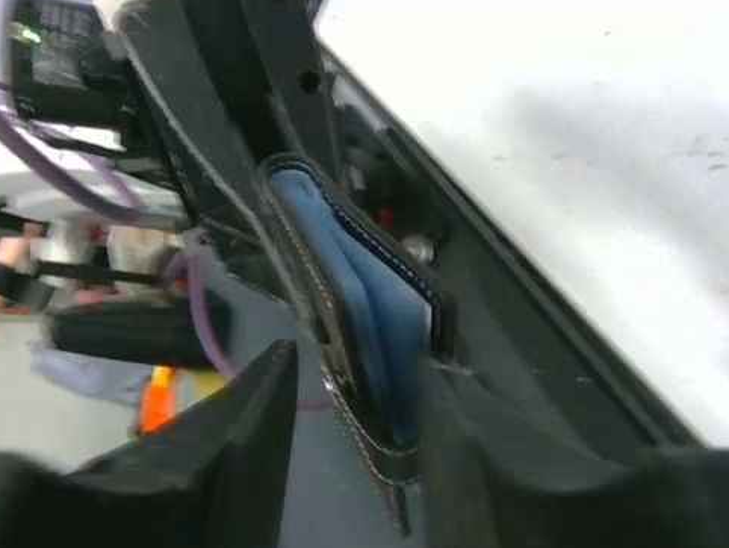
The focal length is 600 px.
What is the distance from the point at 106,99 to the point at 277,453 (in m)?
0.22

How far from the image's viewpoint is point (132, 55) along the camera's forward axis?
191mm

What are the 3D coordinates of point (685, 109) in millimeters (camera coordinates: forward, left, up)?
(333, -181, 93)

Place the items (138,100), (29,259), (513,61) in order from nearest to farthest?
(138,100) → (513,61) → (29,259)

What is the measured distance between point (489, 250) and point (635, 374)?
138 millimetres

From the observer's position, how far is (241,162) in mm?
192

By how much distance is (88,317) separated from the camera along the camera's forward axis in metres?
0.67

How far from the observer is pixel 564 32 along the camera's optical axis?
399 millimetres

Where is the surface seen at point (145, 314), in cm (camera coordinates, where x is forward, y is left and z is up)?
(71.5, 26.3, -4.8)

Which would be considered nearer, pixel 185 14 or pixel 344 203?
pixel 344 203

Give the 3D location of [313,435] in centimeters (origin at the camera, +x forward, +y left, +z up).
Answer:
(59.8, 5.1, -16.2)

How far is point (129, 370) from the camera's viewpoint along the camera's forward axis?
2600 millimetres

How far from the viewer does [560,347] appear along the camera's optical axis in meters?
0.39

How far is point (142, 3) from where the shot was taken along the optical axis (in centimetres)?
19.0

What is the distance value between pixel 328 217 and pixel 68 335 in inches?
23.72

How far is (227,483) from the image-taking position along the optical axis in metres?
0.07

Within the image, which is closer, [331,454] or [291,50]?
[291,50]

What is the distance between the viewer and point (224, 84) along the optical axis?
20.8cm

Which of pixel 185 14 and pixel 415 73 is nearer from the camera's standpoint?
pixel 185 14

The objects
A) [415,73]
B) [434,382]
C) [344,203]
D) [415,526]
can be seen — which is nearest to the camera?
[434,382]

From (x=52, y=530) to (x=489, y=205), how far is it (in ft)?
1.39

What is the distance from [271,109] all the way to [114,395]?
8.871 ft

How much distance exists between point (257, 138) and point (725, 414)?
10.81 inches
